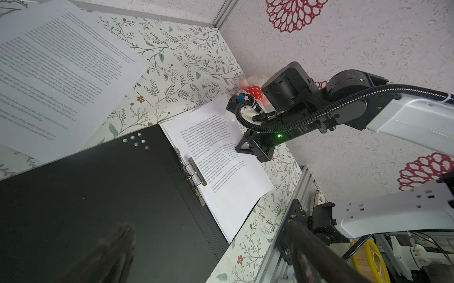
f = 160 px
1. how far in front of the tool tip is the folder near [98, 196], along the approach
13.1 centimeters
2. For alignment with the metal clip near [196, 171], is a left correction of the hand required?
yes
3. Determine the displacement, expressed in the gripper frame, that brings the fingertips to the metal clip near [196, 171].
3.5 centimeters to the left / 12.8 centimeters down / 22.4 centimeters forward
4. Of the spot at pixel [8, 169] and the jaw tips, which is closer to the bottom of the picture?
the jaw tips
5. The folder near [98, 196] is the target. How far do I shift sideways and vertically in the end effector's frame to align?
18.3 centimeters to the left / 10.2 centimeters down
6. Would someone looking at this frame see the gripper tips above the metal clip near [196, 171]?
no
